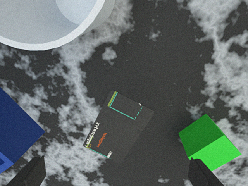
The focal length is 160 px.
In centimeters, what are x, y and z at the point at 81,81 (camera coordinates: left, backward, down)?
(4.6, -16.9, -1.3)

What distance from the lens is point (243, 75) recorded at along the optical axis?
0.498ft

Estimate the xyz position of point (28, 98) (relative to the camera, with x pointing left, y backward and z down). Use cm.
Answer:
(11.0, -18.3, 0.7)

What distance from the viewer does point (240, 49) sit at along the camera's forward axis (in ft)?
0.473

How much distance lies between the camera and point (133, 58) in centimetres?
15.6

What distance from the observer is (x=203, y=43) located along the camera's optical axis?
145 mm

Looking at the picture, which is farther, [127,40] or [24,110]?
[24,110]

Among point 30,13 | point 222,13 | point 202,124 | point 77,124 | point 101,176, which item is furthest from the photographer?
point 101,176

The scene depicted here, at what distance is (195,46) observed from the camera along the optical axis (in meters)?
0.147

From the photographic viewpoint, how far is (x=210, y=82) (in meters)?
0.157

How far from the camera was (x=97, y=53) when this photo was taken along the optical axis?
15.8 centimetres

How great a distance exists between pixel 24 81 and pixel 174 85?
0.535ft

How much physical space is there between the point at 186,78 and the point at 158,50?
40mm

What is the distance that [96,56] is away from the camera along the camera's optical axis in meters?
0.159

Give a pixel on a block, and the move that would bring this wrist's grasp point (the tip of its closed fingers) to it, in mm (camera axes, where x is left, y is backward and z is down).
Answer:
(208, 143), offset (-78, -34, -4)

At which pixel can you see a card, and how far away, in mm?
[117,126], 184 mm

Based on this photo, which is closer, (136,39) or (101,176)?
(136,39)

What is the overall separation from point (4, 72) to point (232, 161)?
0.280m

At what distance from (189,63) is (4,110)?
0.198 m
